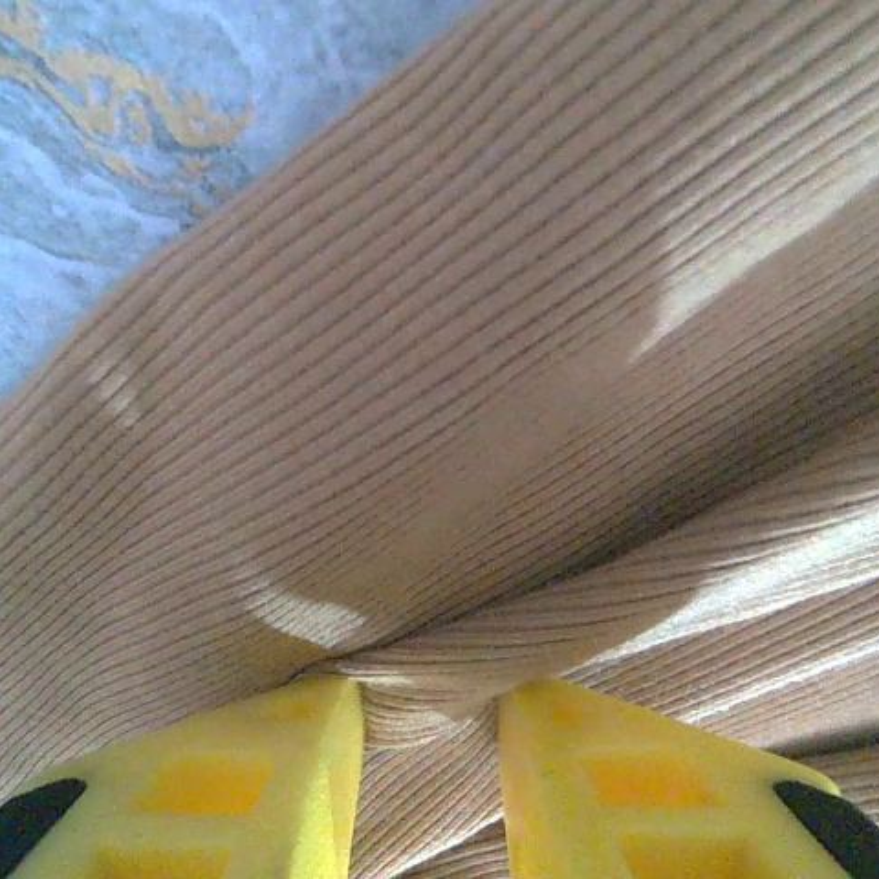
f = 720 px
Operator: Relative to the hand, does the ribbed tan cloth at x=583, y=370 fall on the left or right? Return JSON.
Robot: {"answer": "right"}
